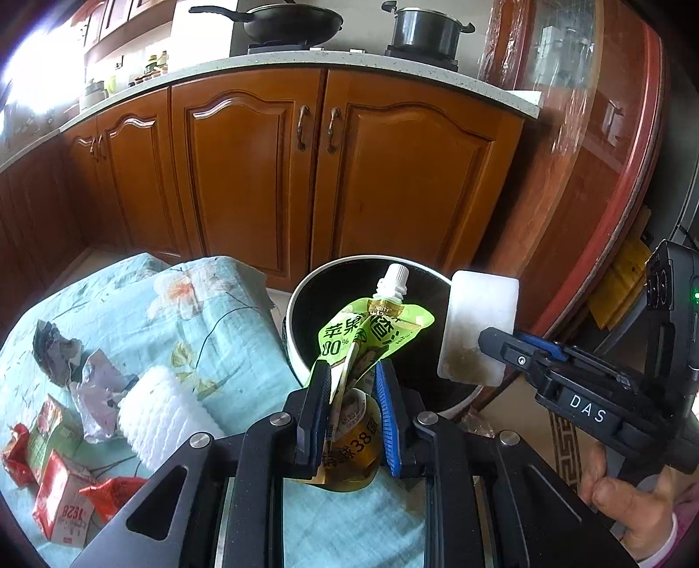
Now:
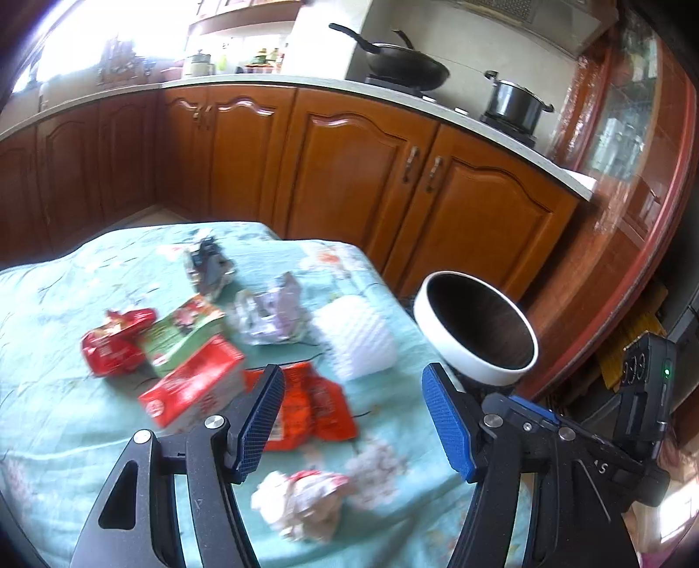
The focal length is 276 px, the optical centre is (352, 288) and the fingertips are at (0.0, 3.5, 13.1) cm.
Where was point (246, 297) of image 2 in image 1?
[75, 392]
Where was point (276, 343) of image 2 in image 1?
[110, 439]
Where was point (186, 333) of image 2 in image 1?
[46, 443]
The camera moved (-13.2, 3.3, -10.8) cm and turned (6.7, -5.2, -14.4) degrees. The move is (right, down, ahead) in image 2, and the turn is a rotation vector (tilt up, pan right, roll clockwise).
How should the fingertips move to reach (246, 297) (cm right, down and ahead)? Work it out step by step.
Match in image 1: (75, 392)
Lens distortion: too large to triangulate
Estimated depth: about 25.4 cm
Right of the camera: about -10.3 cm
Down from the camera: about 0.9 cm
Offset = (right, down, depth) - fingertips = (-10.3, 0.9, 25.4) - (0.0, 3.5, 13.1) = (-10.3, -2.6, 12.3) cm
Between the fingers? no
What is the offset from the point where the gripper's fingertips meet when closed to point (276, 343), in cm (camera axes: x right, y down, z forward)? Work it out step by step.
Match in image 1: (110, 439)
Lens distortion: too large to triangulate
Estimated depth: about 24.1 cm
Right of the camera: about -6.9 cm
Down from the camera: about 5.0 cm
Offset = (right, down, depth) - fingertips = (-6.9, 5.0, 24.1) - (0.0, 3.5, 13.1) = (-6.9, 1.5, 11.0) cm
Between the fingers? no
